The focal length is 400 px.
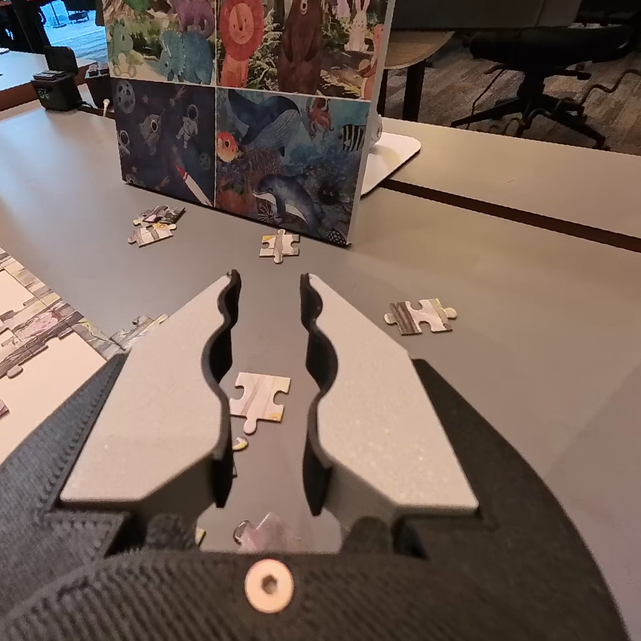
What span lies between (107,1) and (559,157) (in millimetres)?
488

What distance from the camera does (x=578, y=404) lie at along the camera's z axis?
23.9cm

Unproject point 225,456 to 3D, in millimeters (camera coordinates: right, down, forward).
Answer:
(-18, 25, 72)

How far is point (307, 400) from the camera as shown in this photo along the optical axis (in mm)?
239

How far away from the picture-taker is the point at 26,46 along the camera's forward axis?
3.172 m

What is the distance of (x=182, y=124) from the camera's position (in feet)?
1.234

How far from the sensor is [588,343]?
27.0 centimetres

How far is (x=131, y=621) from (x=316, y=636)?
0.022m

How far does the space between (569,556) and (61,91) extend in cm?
88.4

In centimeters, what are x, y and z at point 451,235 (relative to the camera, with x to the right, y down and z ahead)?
(10.7, -7.4, 35.5)

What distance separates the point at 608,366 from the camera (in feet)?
0.842

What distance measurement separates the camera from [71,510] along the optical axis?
58 millimetres

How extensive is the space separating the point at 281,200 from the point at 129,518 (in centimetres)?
33.0

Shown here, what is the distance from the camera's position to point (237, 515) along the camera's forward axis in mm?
192

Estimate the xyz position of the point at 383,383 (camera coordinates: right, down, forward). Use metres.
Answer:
(0.012, 0.013, 0.089)

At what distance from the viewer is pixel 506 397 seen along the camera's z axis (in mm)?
242
